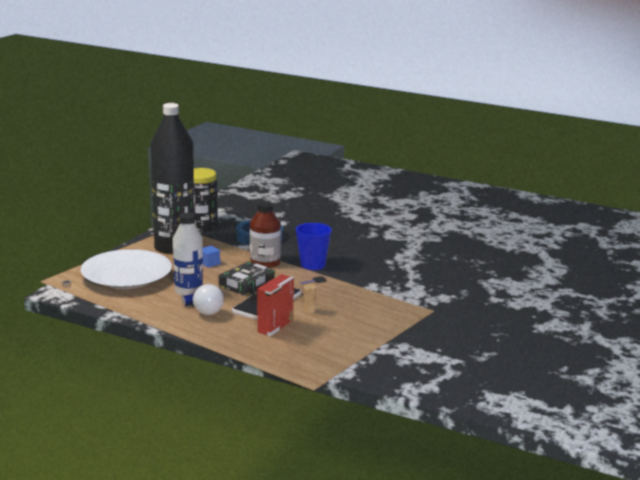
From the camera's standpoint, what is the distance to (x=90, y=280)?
86.02 inches

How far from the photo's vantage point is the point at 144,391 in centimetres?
337.2

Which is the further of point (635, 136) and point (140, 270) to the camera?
point (635, 136)

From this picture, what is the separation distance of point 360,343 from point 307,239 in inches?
13.28

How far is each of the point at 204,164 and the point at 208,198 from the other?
5.410ft

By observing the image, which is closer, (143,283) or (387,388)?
(387,388)

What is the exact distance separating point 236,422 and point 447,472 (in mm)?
637

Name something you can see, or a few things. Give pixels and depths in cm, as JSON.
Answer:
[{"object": "jar", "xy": [205, 199], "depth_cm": 240.8}, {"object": "plate", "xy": [126, 268], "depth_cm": 223.3}]

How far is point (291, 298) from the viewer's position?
2016 mm

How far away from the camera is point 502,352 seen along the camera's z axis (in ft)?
6.383

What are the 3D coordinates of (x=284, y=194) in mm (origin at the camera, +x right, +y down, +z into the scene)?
(-86, -111, 2675)

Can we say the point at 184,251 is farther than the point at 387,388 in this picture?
Yes

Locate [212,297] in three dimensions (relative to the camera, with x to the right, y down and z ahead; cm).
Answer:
(-19.8, 10.6, 202.3)

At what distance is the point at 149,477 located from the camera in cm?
295.4

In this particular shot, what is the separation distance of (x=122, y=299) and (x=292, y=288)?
34.3 cm

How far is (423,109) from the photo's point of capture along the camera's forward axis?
253.09 inches

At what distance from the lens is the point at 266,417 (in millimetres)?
3249

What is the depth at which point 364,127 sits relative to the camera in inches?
238.53
